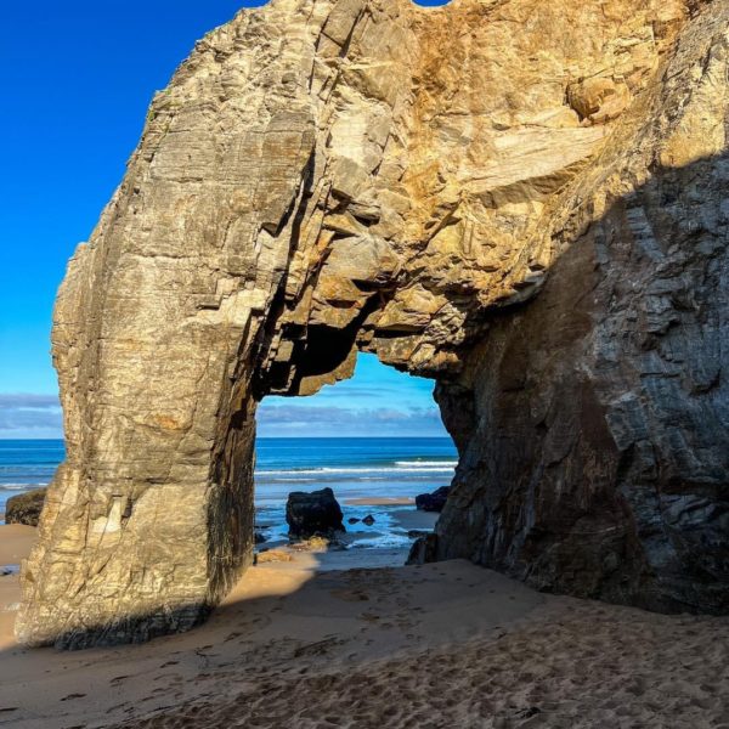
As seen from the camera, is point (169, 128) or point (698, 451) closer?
point (698, 451)

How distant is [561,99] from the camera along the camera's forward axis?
36.8 ft

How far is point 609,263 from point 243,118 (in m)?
5.48

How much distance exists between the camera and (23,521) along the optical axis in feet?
66.3

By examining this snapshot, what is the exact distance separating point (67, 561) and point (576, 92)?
10.6 metres

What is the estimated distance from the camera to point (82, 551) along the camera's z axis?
8336mm

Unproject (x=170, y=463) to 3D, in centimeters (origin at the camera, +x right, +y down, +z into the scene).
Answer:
(-254, 130, 852)

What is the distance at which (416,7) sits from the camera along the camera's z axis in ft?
37.9

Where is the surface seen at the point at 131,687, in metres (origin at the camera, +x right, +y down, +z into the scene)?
(-2.34, 3.25, 6.55)

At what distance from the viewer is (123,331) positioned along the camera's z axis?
8500mm

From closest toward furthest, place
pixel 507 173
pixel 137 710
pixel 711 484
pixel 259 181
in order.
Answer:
pixel 137 710 < pixel 711 484 < pixel 259 181 < pixel 507 173

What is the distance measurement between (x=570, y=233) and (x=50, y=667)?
876cm

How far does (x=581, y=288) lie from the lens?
30.4 feet

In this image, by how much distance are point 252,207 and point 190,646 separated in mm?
5659

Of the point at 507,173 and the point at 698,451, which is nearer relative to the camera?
the point at 698,451

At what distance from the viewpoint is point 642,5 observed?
10.7 metres

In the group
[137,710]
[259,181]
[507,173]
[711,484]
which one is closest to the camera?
[137,710]

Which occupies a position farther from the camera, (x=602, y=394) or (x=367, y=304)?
(x=367, y=304)

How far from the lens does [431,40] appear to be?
37.8ft

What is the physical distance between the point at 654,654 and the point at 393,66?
9.45m

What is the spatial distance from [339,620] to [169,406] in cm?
355

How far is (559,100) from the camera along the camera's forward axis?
36.9ft

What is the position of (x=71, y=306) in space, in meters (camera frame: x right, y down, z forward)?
(-4.33, -0.85, 9.59)
